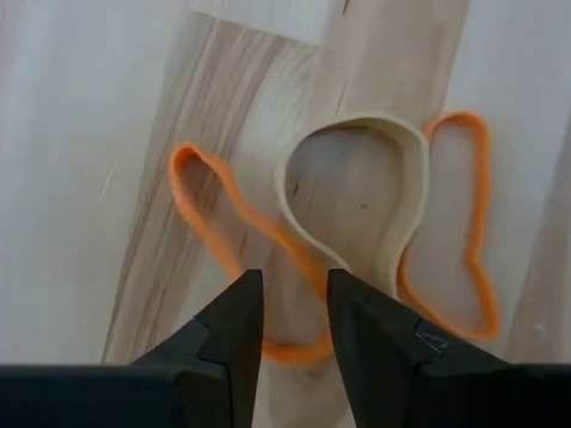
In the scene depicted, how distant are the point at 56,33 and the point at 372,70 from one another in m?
0.095

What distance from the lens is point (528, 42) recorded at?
129 millimetres

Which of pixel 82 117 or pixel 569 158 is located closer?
pixel 82 117

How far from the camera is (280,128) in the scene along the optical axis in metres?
0.119

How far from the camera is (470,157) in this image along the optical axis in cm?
12.8

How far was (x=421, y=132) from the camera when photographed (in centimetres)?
12.4

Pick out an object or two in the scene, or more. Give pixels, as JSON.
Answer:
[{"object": "orange band", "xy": [233, 220]}, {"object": "tan band", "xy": [355, 189]}]

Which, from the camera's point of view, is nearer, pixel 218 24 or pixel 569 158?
pixel 218 24

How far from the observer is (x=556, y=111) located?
0.434 ft

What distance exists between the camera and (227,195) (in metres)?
0.118

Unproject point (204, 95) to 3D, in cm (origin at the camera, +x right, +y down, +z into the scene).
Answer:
(-2.5, -3.6, 11.5)

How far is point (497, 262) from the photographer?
0.133 meters

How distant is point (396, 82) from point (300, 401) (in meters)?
0.107

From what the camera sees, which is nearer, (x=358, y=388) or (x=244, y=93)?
(x=358, y=388)

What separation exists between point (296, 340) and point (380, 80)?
0.284 feet

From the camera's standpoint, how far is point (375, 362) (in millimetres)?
74

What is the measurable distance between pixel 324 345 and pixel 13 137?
0.113m

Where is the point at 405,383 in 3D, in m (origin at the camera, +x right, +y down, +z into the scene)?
(0.019, 0.027, 0.062)
